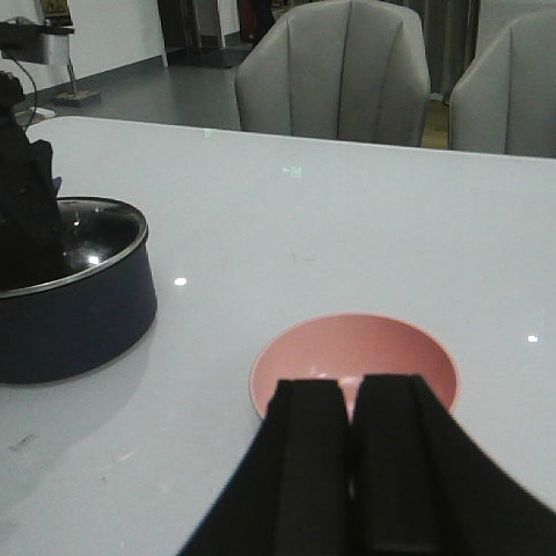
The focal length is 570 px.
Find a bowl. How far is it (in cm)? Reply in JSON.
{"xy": [346, 346], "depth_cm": 42.2}
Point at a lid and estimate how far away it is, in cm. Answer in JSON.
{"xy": [104, 228], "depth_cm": 50.3}
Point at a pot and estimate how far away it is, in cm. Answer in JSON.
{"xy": [56, 312], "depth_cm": 41.0}
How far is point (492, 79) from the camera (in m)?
1.203
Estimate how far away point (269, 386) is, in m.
0.379
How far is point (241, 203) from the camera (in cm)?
74.7
